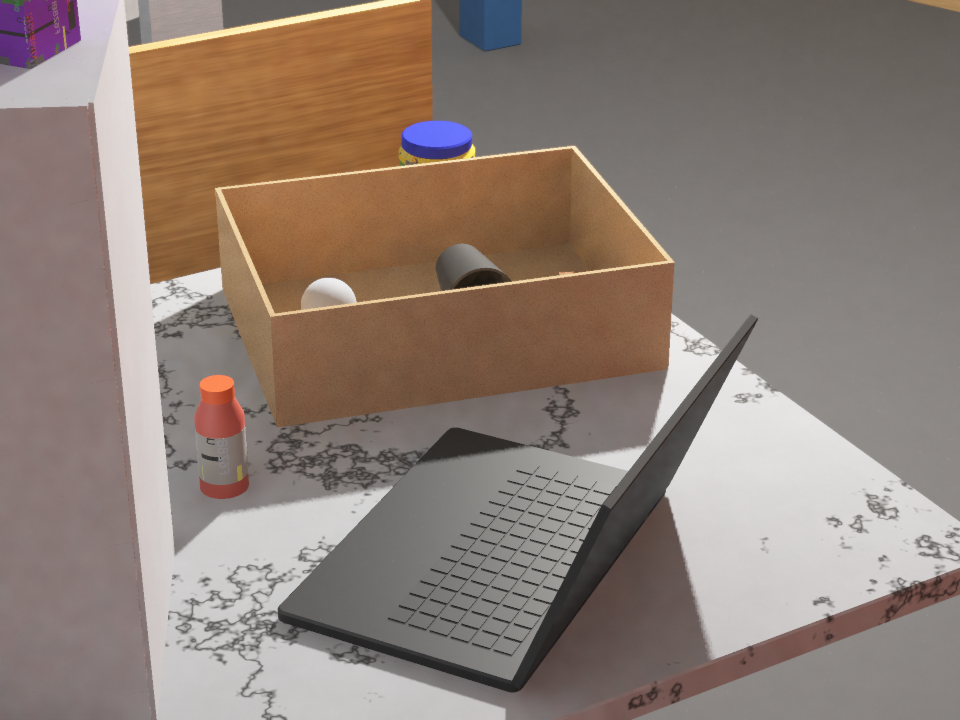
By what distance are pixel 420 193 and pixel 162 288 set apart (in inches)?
11.74

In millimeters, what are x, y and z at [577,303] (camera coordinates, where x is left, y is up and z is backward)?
(-95, 55, -1904)

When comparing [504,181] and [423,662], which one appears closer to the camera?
[423,662]

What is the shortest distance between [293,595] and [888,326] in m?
2.078

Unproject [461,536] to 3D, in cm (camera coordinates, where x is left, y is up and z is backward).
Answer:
(1.6, -15.2, -169.2)

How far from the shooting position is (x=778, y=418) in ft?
6.198

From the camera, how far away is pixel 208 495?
1768 mm

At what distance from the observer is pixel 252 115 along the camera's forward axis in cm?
236.2

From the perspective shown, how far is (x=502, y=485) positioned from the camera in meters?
1.764

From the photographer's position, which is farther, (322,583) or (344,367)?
(344,367)

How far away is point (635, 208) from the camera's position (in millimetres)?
3916

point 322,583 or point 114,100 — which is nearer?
point 114,100

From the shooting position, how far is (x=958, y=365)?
3.362 meters

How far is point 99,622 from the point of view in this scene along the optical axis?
4.713ft

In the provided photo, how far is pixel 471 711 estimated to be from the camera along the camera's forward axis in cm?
150.8

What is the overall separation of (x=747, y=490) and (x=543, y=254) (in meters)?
0.506

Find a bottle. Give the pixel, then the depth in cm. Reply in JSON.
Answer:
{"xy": [221, 440], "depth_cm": 173.6}

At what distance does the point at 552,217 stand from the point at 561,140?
2049mm
